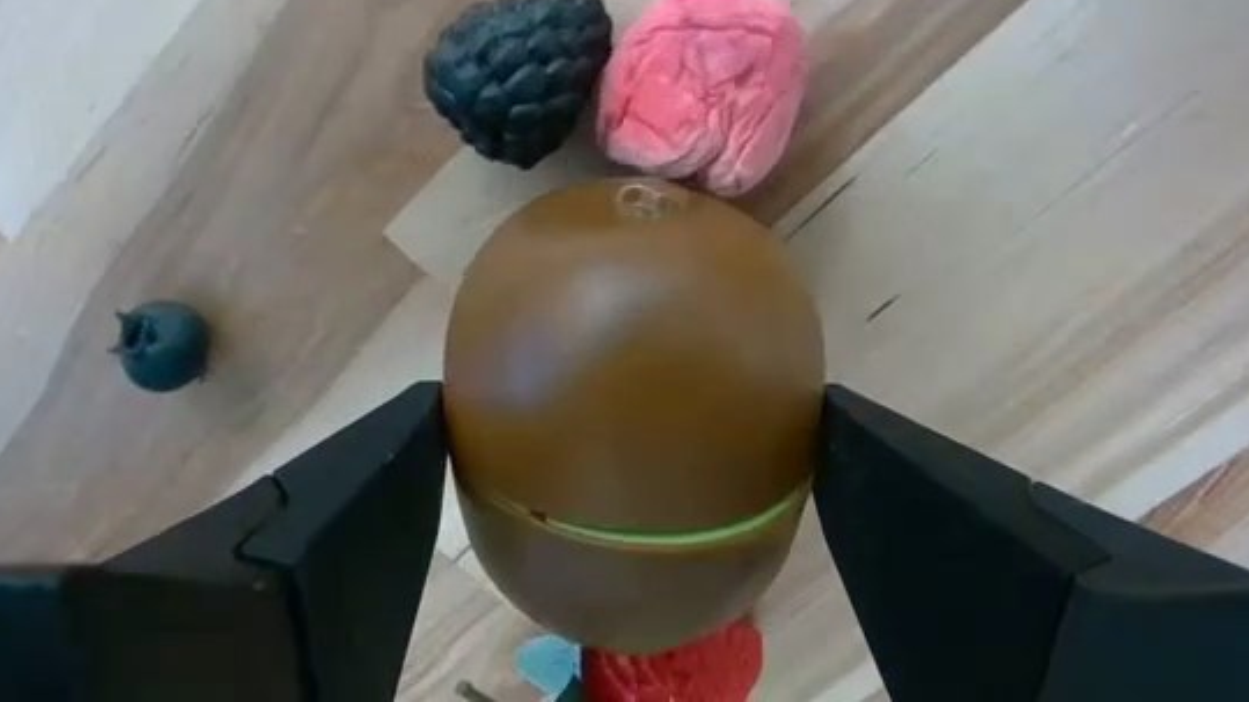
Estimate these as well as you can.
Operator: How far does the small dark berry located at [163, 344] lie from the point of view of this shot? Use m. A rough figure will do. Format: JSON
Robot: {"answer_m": 0.12}
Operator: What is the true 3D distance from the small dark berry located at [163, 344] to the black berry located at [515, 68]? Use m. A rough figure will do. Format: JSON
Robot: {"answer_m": 0.08}
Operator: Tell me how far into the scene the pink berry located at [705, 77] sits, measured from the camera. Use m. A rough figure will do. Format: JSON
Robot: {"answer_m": 0.10}
